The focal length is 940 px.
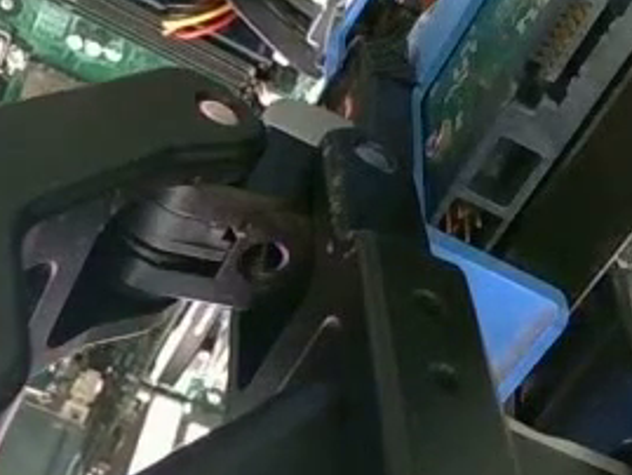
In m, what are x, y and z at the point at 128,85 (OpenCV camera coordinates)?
(-0.021, -0.017, 0.106)

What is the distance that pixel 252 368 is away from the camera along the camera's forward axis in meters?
0.108

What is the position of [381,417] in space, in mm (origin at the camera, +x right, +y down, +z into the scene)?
(5, 14, 73)

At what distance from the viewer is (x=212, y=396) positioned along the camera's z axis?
0.494 m

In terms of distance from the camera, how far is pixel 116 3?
1.180ft

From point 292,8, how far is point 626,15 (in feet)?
0.677

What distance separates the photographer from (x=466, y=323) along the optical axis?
0.088 m

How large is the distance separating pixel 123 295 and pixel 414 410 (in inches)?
1.60

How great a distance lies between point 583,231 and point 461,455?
0.186ft

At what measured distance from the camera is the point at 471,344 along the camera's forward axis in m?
0.085

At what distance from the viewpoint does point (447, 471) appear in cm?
7.0

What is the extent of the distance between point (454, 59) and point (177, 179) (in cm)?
5.4

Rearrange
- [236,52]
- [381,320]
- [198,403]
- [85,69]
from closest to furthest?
[381,320]
[236,52]
[85,69]
[198,403]

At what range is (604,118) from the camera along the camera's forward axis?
113 millimetres

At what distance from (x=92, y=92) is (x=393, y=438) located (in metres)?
0.052

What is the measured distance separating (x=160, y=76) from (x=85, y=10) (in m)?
0.276

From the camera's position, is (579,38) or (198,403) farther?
(198,403)

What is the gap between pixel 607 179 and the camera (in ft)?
0.382

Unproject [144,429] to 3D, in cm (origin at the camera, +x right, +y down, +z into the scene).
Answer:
(-8.5, 9.6, 48.2)

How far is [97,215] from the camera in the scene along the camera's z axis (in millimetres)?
92

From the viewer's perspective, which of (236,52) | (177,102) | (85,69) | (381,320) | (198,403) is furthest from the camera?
(198,403)

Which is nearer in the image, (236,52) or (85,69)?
(236,52)
